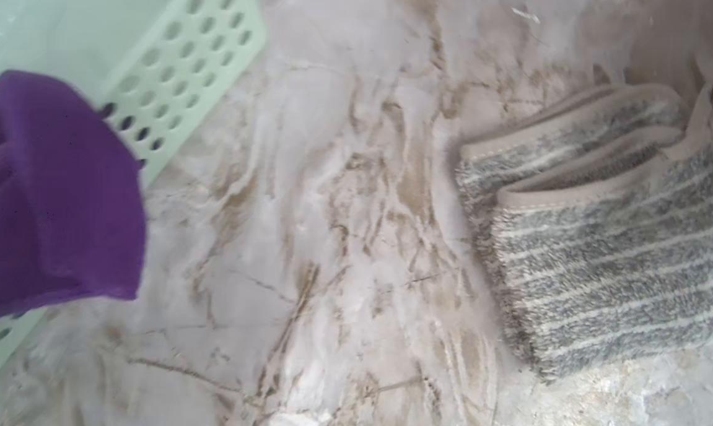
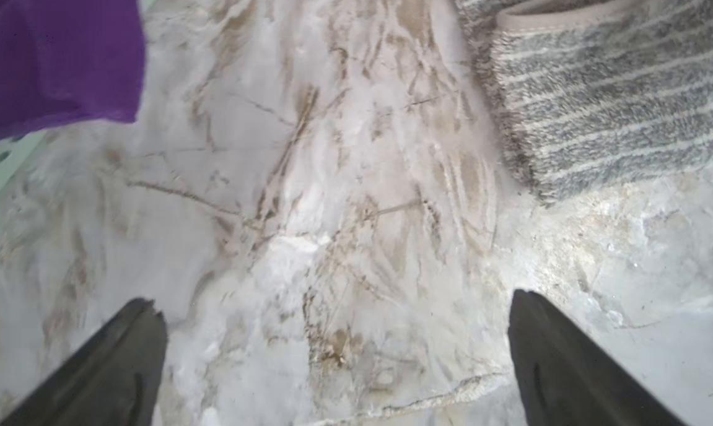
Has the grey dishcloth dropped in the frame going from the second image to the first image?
yes

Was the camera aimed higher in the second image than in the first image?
no

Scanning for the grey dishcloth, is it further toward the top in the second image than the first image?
yes

